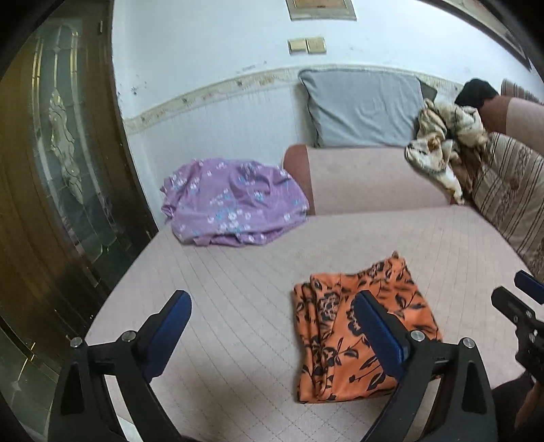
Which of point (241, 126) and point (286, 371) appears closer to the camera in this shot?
point (286, 371)

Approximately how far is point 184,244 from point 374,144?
851 mm

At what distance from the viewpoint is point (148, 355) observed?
0.059 m

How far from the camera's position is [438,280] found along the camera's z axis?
36.9cm

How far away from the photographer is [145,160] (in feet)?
3.449

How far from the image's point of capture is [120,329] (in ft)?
1.175

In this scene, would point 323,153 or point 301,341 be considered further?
point 323,153

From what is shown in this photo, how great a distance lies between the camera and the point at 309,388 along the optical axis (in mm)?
219

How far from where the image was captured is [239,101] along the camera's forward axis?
2.907 ft

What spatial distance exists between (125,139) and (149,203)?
42.5cm

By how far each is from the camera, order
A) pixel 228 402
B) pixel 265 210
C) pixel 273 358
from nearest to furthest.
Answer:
pixel 228 402
pixel 273 358
pixel 265 210

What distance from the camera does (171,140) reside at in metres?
1.002

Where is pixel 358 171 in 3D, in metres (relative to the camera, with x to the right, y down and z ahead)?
(0.322, -0.187, 0.718)

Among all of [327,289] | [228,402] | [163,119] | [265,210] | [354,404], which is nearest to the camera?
[354,404]

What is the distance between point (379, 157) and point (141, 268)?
960 mm

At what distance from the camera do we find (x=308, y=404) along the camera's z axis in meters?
0.214

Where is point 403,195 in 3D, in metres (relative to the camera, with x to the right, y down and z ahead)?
(0.506, -0.105, 0.694)

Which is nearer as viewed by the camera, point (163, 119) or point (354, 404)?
point (354, 404)

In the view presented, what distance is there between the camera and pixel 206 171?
2.770 ft

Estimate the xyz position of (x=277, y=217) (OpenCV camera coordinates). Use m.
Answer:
(0.018, -0.012, 0.670)

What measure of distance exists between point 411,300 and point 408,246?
0.834 ft

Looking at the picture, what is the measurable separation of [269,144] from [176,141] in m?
0.512

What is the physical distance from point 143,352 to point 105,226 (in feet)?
3.492
